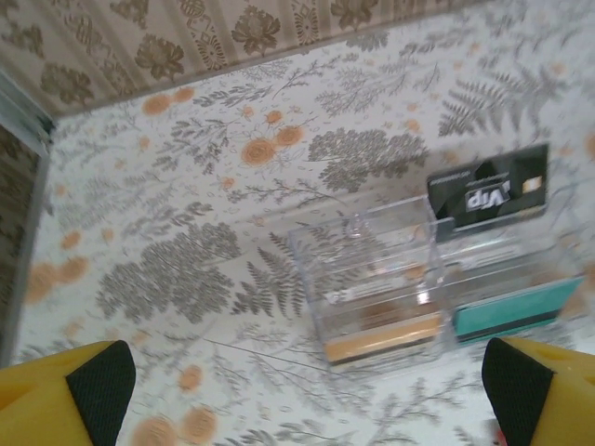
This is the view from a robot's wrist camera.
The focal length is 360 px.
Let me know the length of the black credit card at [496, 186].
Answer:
Roughly 0.084 m.
